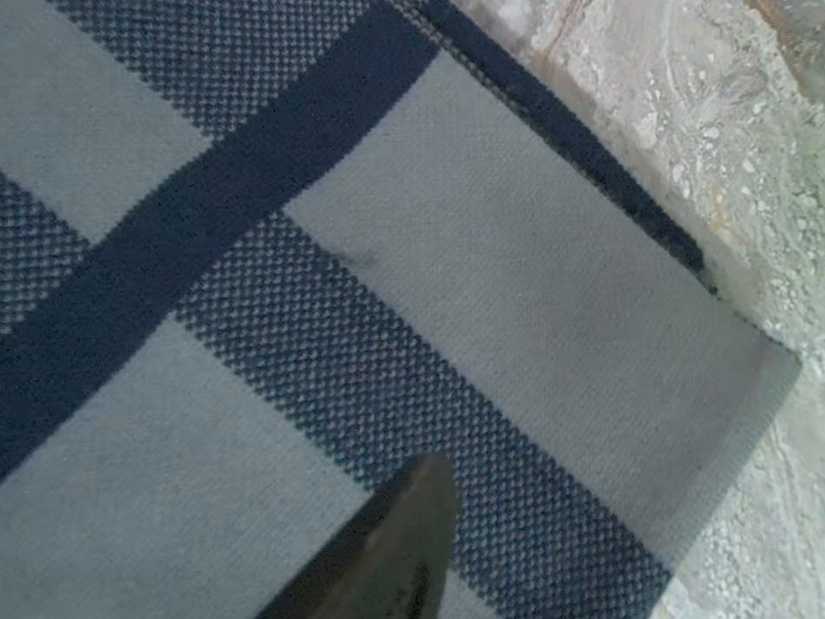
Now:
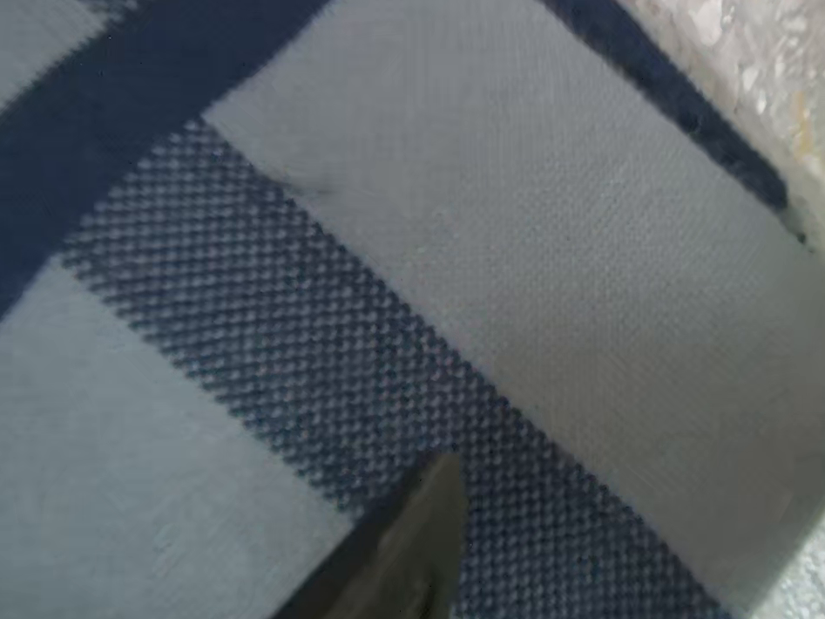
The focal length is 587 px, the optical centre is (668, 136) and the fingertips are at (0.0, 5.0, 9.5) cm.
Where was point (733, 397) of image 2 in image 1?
[664, 406]
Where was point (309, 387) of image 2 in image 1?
[356, 406]
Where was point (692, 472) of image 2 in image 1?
[633, 463]
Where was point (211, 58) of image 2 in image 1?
[289, 167]
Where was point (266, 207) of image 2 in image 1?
[326, 274]
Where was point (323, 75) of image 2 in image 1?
[370, 178]
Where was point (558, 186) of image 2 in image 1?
[539, 255]
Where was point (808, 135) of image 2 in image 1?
[721, 214]
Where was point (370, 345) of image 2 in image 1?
[401, 374]
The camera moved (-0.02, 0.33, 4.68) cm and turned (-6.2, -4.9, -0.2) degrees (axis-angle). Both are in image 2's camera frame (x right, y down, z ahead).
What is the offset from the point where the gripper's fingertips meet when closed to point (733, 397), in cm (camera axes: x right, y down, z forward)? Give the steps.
Match in image 1: (664, 406)
Lens distortion: small, but non-square pixels can throw off triangulation
Estimated depth ~ 10.7 cm
Right of the camera ~ 1.2 cm
Down from the camera ~ 4.5 cm
From the fingertips = (right, down, depth) - fingertips = (1.2, 4.5, 10.7) - (0.0, 5.0, 9.5) = (1.2, -0.5, 1.2) cm
If I closed now, would that point be between the fingertips? maybe
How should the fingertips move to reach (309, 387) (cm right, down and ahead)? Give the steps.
Match in image 1: (356, 406)
Lens distortion: small
Without the rotation = (356, 406) rotated by (6.2, 4.9, 0.2) degrees = (428, 323)
Disparity in x = 428 - 309 = 119 px
Pixels from centre = 428 - 668 = -240 px
Depth = (focal length * move right - pixels from centre * move ahead) / disparity = (587 * (-0.02) - (-240) * 4.68) / 119 = (-11.74 - (-1123.2)) / 119 = 1111.46 / 119 = 9.3 cm
Right of the camera ~ -5.7 cm
Down from the camera ~ 3.7 cm
From the fingertips = (right, down, depth) - fingertips = (-5.7, 3.7, 9.3) - (0.0, 5.0, 9.5) = (-5.7, -1.3, -0.2) cm
If I closed now, would that point be between the fingertips? no
